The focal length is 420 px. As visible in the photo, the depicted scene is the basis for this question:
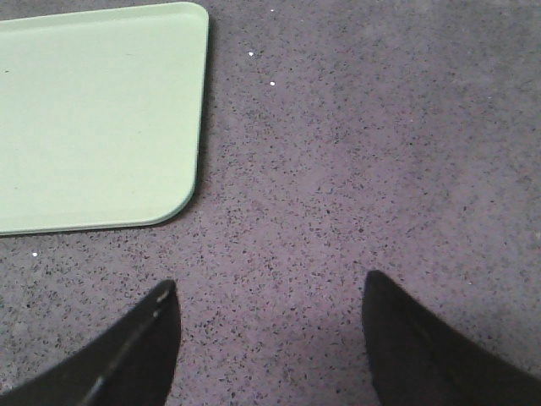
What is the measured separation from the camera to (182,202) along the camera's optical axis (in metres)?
0.302

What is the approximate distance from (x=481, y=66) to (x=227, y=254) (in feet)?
0.886

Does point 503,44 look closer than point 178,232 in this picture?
No

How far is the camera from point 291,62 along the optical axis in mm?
391

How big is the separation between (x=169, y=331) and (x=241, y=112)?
0.283 meters

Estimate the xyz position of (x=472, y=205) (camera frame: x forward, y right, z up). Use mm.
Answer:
(291, 142, -8)

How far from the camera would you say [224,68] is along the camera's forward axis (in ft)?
1.296

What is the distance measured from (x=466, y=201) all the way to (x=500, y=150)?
0.054m

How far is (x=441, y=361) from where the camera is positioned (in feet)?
0.234

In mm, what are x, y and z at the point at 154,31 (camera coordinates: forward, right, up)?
(433, -117, 167)

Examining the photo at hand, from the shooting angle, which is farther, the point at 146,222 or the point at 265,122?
the point at 265,122

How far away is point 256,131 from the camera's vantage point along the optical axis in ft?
1.144

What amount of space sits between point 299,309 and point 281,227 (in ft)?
0.197

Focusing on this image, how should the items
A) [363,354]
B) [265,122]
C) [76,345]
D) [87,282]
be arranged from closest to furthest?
1. [363,354]
2. [76,345]
3. [87,282]
4. [265,122]

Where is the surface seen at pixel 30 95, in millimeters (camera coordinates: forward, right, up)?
(395, -223, 92)

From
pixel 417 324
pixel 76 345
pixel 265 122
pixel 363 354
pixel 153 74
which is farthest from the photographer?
pixel 153 74

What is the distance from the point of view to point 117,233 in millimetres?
310

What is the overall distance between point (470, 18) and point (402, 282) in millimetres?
278

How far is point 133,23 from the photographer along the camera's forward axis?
1.459 ft

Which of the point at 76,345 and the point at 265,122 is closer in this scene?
the point at 76,345

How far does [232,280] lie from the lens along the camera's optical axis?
0.280 metres

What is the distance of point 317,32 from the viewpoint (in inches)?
16.12

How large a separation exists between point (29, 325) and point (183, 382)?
0.114m
